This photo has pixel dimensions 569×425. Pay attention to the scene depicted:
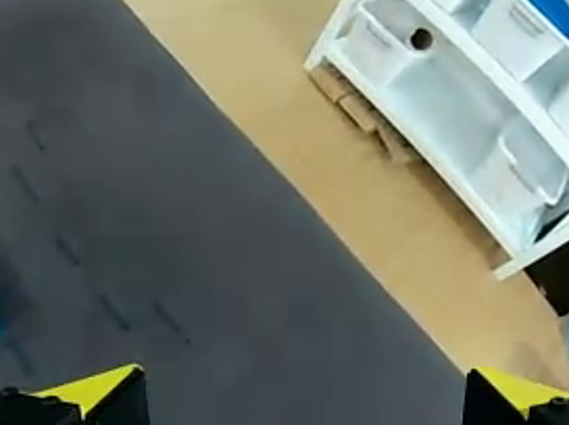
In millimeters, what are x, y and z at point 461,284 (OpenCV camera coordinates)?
(609, 249, 1424)

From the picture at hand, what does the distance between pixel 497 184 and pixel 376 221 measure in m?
0.446

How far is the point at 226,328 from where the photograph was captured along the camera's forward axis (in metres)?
0.353

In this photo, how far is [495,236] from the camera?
4.778ft

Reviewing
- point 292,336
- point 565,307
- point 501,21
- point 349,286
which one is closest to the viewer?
point 292,336

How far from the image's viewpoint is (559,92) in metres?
1.113

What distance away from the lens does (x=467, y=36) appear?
1.191 meters

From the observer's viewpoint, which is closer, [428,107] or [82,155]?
[82,155]

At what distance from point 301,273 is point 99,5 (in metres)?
0.419

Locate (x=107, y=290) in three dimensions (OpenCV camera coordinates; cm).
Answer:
(-14.4, 6.2, 33.2)

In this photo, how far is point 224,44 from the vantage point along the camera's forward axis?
1.615 m

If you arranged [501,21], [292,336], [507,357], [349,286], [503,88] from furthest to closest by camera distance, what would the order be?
1. [507,357]
2. [503,88]
3. [501,21]
4. [349,286]
5. [292,336]

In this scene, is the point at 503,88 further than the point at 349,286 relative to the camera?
Yes

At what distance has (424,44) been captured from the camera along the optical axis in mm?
1282

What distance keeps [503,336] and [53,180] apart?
4.850ft

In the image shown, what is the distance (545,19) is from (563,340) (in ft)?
4.040

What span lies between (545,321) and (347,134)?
42.14 inches

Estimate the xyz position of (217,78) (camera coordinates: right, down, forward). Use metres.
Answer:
(-0.243, -0.478, 1.514)

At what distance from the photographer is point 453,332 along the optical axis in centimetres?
131.8

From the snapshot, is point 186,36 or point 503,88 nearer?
point 503,88

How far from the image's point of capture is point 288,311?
38.1cm

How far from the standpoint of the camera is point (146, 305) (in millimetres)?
339

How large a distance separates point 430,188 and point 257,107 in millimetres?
705
